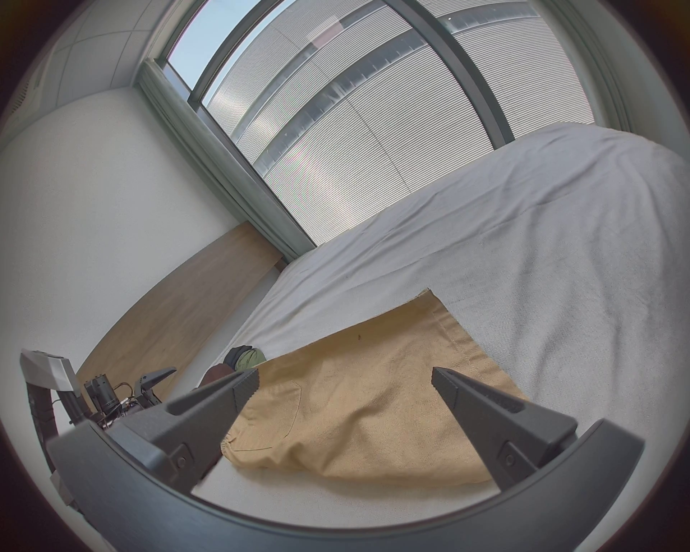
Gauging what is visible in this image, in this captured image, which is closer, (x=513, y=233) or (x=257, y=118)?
(x=513, y=233)

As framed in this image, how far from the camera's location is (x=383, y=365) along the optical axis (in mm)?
229

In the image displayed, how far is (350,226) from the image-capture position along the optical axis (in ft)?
4.07

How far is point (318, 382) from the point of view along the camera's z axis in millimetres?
263

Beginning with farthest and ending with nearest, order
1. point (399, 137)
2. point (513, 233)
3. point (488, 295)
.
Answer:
point (399, 137)
point (513, 233)
point (488, 295)

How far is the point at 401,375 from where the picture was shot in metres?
0.20

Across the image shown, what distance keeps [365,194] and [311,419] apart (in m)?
1.15

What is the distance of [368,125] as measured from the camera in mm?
866

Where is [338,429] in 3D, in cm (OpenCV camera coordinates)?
(-0.7, 16.5, 16.7)

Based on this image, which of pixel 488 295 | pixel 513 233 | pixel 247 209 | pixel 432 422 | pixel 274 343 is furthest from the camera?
pixel 247 209

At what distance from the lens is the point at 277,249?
1.37m

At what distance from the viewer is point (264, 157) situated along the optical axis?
1.10m

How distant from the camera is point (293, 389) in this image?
0.28 metres

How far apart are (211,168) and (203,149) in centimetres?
16.0

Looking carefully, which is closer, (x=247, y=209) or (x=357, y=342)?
(x=357, y=342)

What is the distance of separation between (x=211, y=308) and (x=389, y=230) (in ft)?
3.18

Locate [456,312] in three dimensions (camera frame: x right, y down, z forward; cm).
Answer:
(15.9, 5.1, 23.7)

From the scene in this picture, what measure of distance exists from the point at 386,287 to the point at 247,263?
1.06 meters

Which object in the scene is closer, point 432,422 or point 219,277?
point 432,422

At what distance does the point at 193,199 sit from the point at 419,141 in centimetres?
150.5

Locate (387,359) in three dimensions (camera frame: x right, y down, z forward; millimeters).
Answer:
(58, 111, 235)

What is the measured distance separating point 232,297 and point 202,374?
455mm

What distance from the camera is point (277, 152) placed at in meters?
1.07
